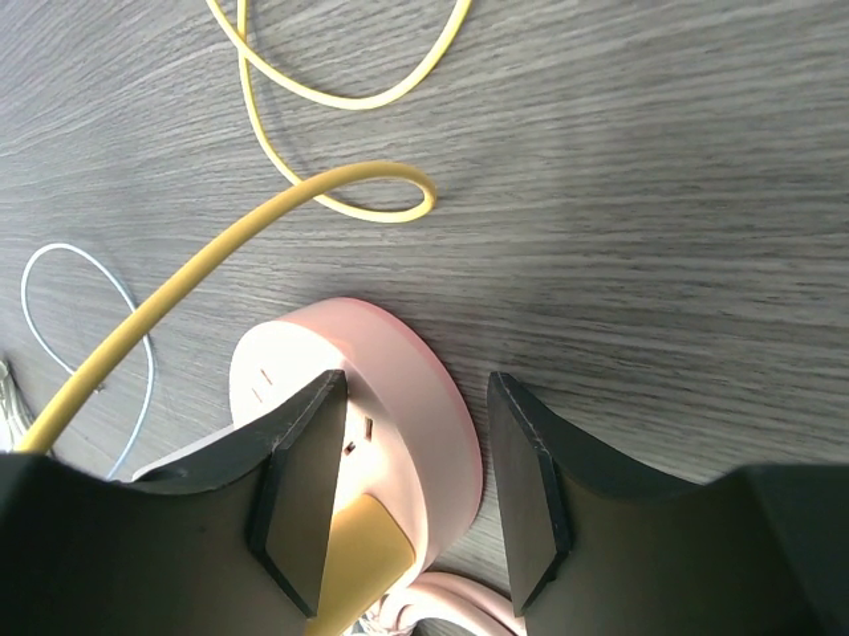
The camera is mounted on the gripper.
If you index the photo as a matrix with rows counted from the top, does the pink round socket sit in a later row than the yellow charger block at column 369, row 553?
Options: yes | no
Answer:
no
If the image is read out row by row starting from the top, is the pink round socket reached before the yellow charger block at column 369, row 553?
Options: yes | no
Answer:
yes
